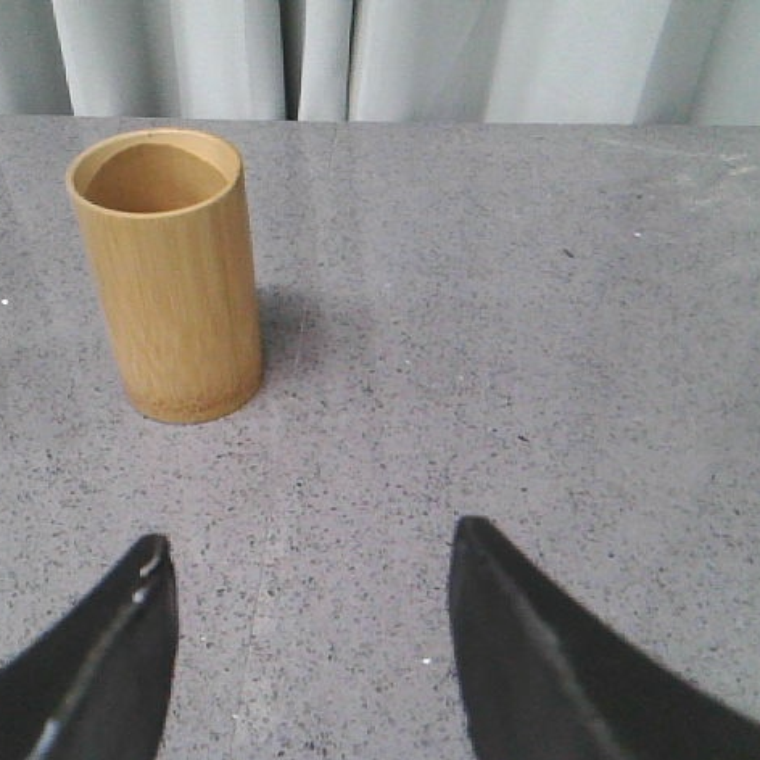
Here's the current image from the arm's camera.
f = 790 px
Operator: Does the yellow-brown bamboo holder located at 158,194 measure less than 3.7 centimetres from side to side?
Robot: no
